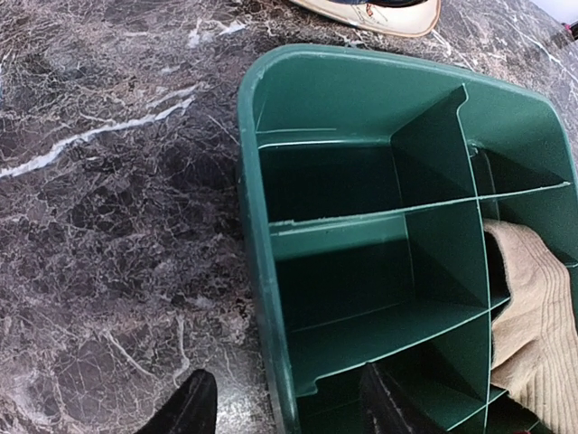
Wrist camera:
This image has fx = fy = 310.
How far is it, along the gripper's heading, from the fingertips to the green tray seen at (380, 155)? Still 0.135 m.
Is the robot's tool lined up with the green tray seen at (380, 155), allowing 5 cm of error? no
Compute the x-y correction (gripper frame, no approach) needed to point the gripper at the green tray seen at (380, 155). To center the green tray seen at (380, 155) on the tool axis, the gripper moves 0.064 m right and 0.042 m up.
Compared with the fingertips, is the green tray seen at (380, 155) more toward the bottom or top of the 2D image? The green tray seen at (380, 155) is closer to the top edge than the fingertips.
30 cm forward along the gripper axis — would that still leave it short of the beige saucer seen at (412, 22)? no
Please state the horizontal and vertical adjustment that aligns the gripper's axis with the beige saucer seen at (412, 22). The in-plane displacement from the gripper axis to the beige saucer seen at (412, 22) amounts to 0.107 m right and 0.150 m up.
